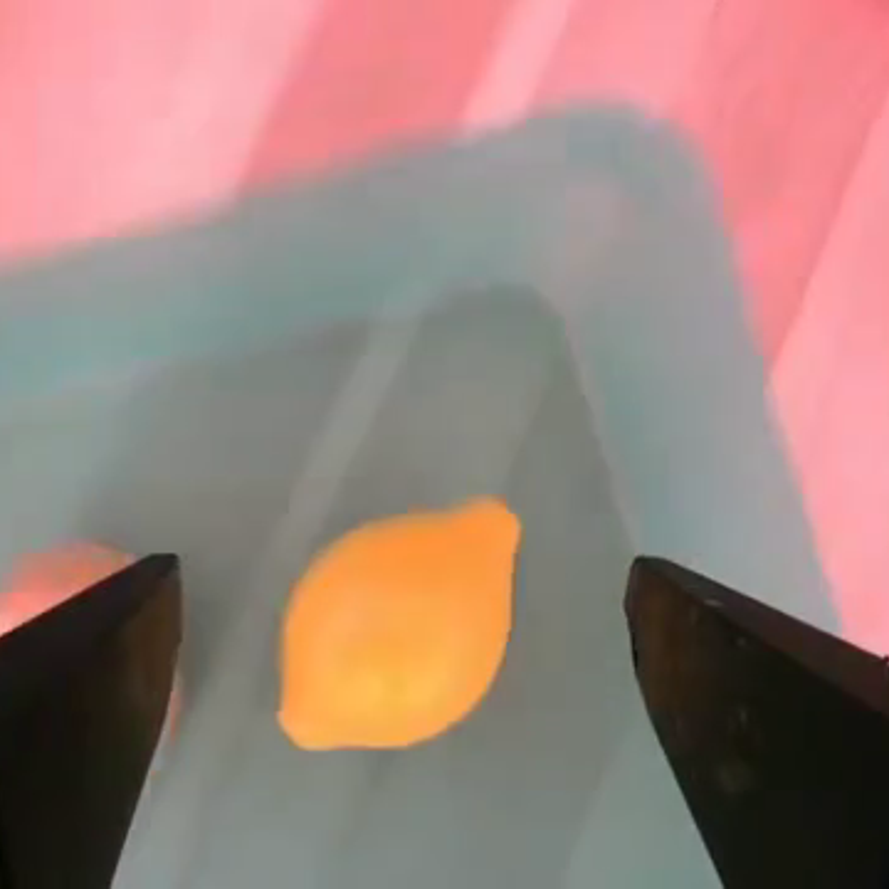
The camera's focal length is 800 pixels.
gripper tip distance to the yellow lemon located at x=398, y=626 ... 4 cm
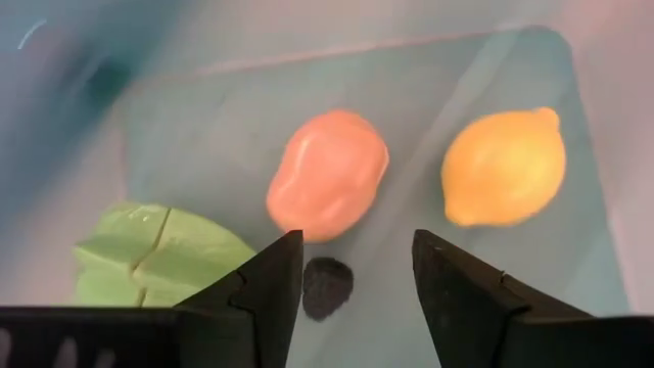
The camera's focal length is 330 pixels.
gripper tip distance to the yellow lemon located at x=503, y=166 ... 6 cm
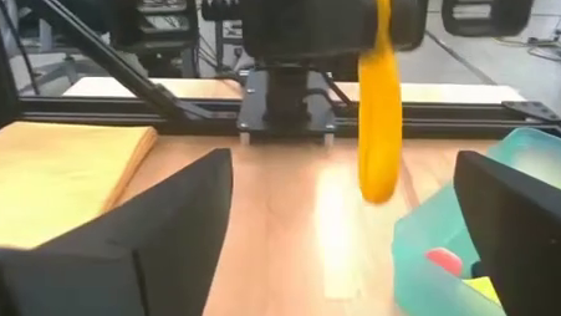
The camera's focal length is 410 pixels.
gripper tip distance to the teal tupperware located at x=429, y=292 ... 22 cm
